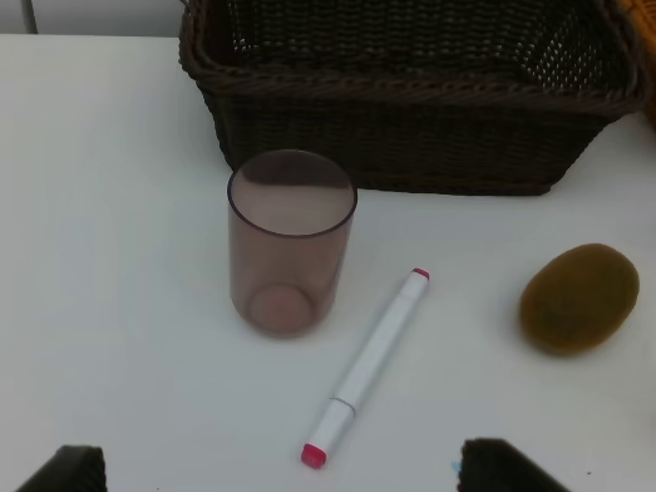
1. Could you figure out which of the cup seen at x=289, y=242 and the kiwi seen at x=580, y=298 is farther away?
kiwi
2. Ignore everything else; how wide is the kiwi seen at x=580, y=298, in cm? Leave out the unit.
7.6
